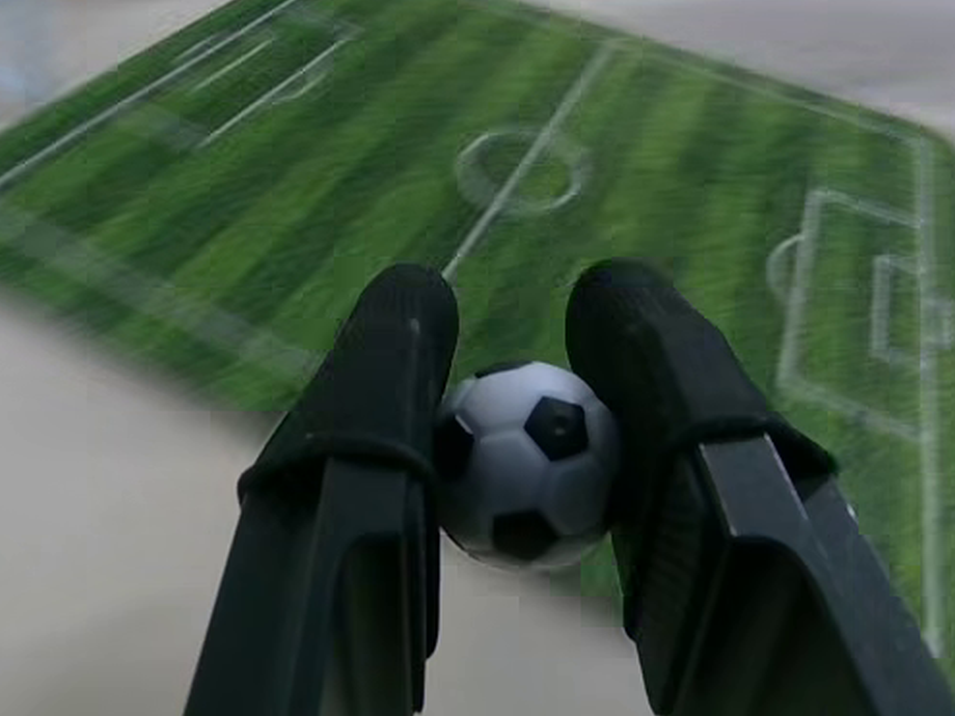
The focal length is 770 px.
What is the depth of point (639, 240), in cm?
18.5
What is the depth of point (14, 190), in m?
0.18
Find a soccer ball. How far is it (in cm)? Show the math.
Pixel: (523, 462)
Edges: (529, 363), (529, 566)
Span in the image = 566 - 363 = 203 px
Physical span: about 2.1 cm
Depth = focal length * physical span / span in the image = 770 * 2.1 / 203 = 8.0 cm
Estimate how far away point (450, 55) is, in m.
0.24
